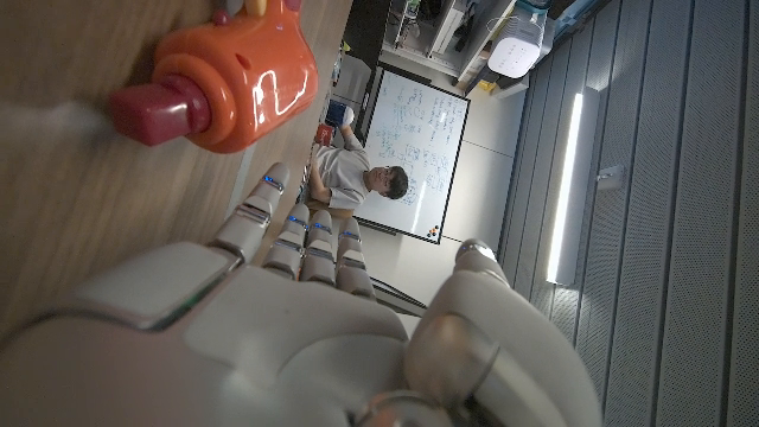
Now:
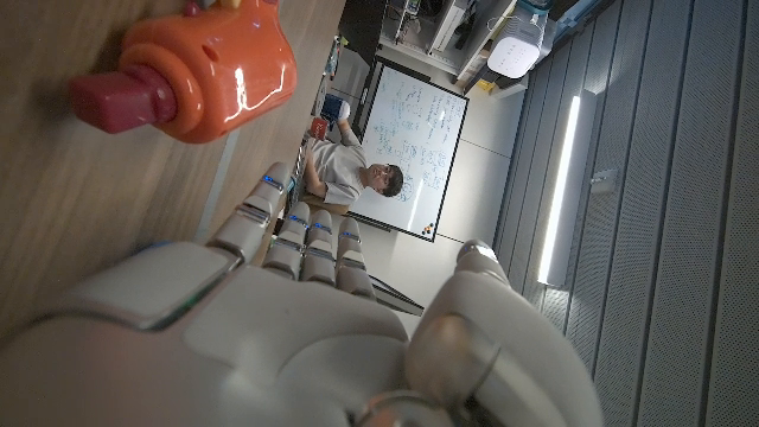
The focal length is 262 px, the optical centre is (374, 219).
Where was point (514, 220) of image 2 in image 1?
[519, 219]
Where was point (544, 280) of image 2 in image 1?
[553, 279]
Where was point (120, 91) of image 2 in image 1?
[159, 103]
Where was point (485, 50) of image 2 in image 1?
[485, 51]
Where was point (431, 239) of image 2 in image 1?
[436, 241]
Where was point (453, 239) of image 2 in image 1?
[457, 240]
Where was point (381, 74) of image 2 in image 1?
[382, 78]
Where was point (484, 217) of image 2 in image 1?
[488, 218]
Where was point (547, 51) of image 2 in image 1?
[547, 50]
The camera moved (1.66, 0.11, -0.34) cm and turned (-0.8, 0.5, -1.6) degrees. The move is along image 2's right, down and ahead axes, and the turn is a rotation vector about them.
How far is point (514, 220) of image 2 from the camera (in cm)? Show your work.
Same point in image 1: (519, 219)
Lens distortion: small
Without the rotation = (519, 219) rotated by (0.8, -0.5, 1.6) degrees = (516, 219)
Shift in x = 516 - 514 = 2 px, too small to triangulate
Depth: about 218.7 cm
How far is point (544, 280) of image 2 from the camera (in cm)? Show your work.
Same point in image 1: (553, 279)
Lens distortion: small
Without the rotation = (553, 279) rotated by (0.8, -0.5, 1.6) degrees = (547, 280)
Shift in x = 547 - 544 = 3 px, too small to triangulate
Depth: about 165.9 cm
